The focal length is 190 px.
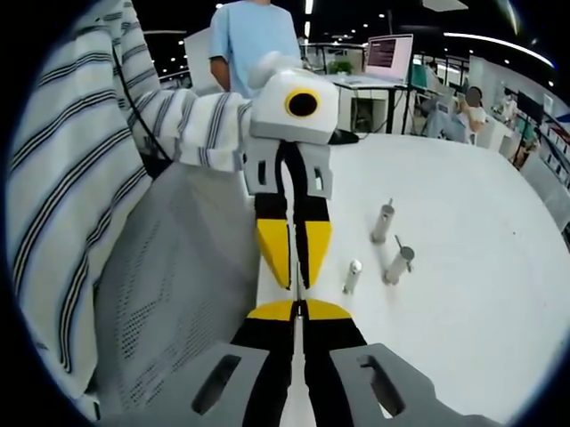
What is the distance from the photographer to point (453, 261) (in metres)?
0.22

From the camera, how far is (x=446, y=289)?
7.57 inches

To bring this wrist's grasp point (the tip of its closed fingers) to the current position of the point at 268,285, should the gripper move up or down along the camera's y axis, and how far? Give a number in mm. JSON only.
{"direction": "down", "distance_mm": 30}

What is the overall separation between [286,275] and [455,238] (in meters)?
0.32

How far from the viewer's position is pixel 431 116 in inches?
55.08

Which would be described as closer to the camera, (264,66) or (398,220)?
(264,66)

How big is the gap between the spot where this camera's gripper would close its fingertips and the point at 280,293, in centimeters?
11.5

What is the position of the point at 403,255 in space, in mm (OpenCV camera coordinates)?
(119, 42, 178)

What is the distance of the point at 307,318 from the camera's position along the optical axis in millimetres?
88

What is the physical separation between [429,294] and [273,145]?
269mm

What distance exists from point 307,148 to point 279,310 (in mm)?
138

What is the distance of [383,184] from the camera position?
1.202ft

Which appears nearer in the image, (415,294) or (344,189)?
(415,294)

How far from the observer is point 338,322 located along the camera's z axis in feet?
0.26

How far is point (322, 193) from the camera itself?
0.489 feet

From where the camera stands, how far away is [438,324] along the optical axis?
0.16 metres

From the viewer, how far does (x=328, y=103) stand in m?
0.13

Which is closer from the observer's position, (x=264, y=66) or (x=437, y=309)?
(x=264, y=66)

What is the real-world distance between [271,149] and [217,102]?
14.1cm

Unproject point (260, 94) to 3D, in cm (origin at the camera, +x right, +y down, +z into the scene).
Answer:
(-2.7, -9.7, 12.5)

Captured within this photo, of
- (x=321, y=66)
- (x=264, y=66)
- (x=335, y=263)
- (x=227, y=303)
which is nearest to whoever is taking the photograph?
(x=264, y=66)

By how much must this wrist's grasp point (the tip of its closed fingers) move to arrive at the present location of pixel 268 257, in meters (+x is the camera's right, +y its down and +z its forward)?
(-0.021, -0.035, -0.004)

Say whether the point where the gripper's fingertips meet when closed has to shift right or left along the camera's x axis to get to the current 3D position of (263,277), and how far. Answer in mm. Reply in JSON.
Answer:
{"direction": "left", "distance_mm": 48}

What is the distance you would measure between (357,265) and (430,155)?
0.51 m

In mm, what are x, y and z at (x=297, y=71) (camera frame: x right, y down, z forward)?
(3, -118, 120)

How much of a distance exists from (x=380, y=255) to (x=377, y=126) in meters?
2.35

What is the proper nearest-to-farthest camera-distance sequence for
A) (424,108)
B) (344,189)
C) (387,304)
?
(387,304) < (344,189) < (424,108)
